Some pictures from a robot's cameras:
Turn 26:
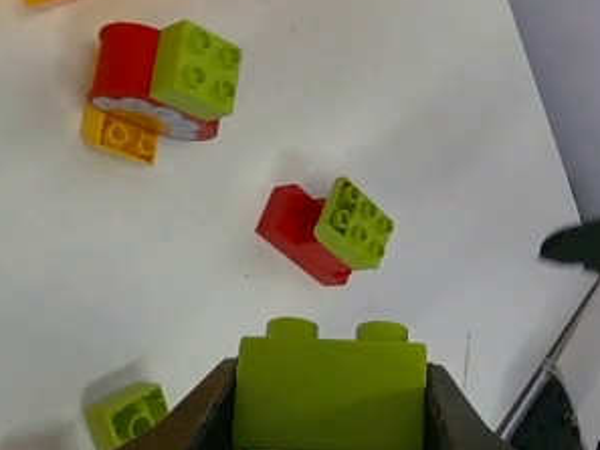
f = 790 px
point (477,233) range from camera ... 62 centimetres
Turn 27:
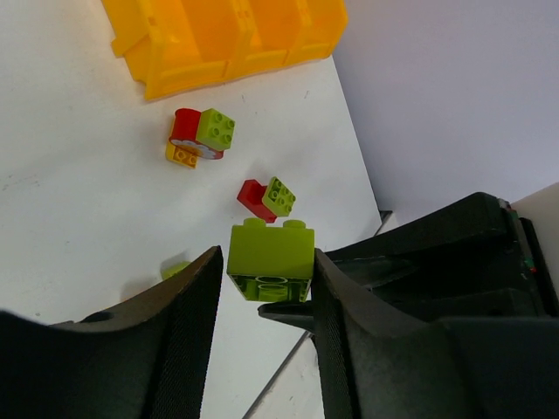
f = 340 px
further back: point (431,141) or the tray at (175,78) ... point (431,141)
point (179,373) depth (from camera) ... 9 centimetres
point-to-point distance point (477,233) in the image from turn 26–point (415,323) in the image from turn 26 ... 11 centimetres
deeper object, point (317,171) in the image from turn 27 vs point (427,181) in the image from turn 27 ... point (427,181) in the image from turn 27
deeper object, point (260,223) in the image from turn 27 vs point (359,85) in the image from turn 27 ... point (359,85) in the image from turn 27
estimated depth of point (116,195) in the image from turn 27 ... 34 centimetres
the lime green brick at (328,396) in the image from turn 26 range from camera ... 13 centimetres
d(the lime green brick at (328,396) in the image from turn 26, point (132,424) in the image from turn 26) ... 27 centimetres
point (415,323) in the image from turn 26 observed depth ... 55 centimetres
